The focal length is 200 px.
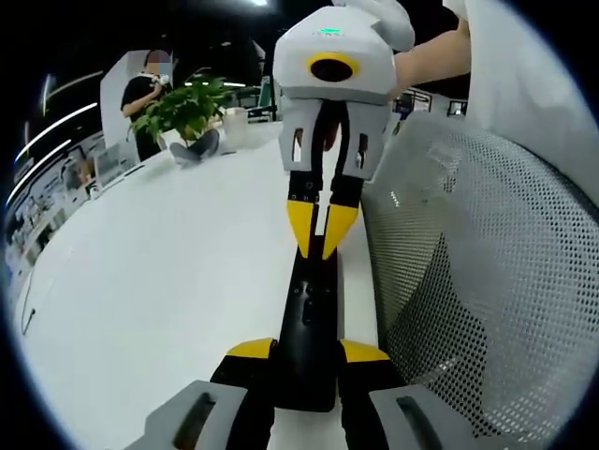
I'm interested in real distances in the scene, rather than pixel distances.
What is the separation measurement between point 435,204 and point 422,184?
0.114ft

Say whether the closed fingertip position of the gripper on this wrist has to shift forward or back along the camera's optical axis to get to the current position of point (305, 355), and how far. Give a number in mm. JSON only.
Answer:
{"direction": "back", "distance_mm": 22}

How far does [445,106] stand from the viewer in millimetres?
3271

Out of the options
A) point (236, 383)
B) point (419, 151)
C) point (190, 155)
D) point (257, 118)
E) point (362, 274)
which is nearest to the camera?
point (236, 383)

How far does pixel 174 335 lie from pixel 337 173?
0.183 m

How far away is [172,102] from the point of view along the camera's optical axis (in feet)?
1.267

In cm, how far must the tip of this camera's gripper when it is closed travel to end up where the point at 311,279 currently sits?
3.5

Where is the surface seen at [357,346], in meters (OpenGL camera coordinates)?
(0.025, -0.055, -0.093)

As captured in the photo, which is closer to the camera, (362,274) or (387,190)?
(362,274)

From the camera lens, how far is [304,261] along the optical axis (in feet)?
0.550

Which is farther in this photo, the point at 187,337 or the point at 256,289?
the point at 256,289

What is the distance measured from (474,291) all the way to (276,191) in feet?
0.959

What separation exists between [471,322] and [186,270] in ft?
0.846

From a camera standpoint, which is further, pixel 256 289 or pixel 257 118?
pixel 257 118

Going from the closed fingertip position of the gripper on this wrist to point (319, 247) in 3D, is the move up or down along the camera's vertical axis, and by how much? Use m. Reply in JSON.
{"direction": "up", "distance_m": 0.047}

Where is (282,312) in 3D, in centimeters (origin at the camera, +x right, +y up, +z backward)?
(-2.2, -5.5, -14.8)

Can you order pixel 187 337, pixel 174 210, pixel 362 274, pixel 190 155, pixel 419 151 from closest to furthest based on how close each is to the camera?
pixel 187 337
pixel 362 274
pixel 419 151
pixel 174 210
pixel 190 155

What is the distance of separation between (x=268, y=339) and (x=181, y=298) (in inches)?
4.23

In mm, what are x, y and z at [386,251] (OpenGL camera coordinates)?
(83, -10, -205)

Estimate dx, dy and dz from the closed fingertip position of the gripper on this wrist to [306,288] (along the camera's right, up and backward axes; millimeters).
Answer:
(0, 16, -23)

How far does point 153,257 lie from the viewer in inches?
7.50

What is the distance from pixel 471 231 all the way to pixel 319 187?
0.426ft

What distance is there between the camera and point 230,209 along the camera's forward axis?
26.9 cm

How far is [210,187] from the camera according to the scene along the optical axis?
0.335 meters

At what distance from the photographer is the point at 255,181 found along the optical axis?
0.345 metres

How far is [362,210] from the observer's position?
274 mm

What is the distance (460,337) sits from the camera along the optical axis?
9.9cm
